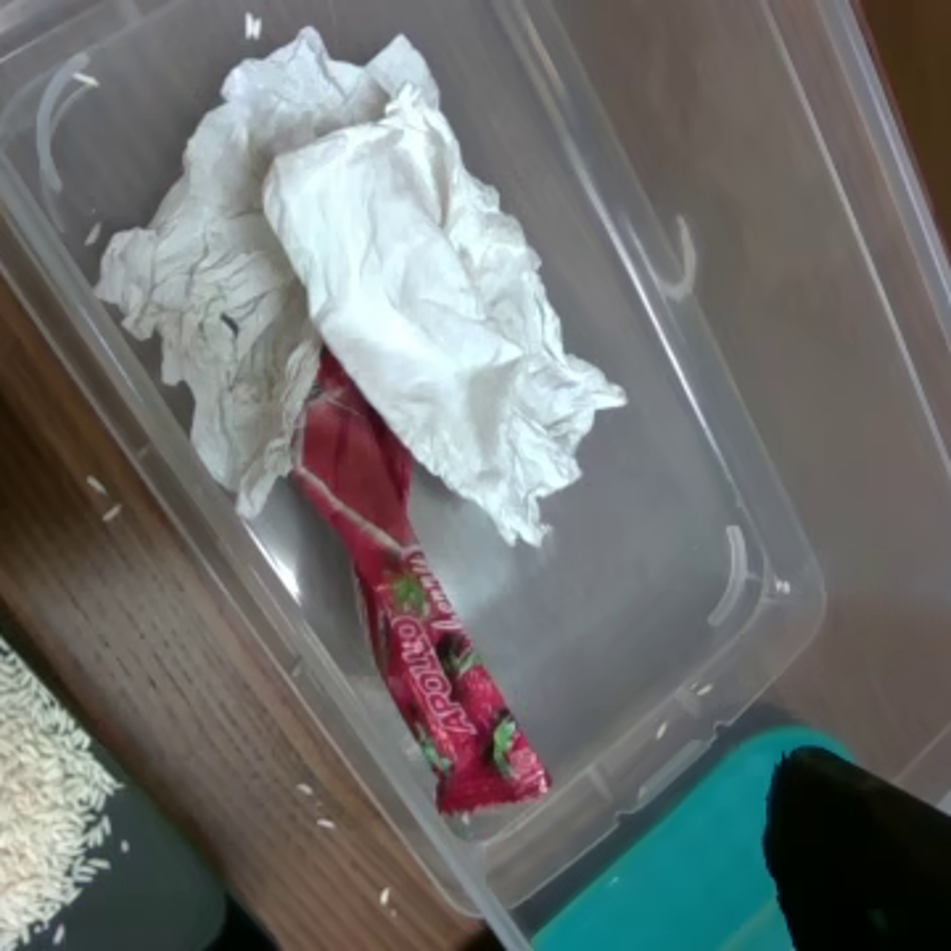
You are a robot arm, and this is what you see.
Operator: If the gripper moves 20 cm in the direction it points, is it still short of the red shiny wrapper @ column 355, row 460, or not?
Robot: No
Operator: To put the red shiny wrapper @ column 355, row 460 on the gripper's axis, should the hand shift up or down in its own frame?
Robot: down
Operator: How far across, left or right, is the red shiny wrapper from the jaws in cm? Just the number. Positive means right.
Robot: -0.3
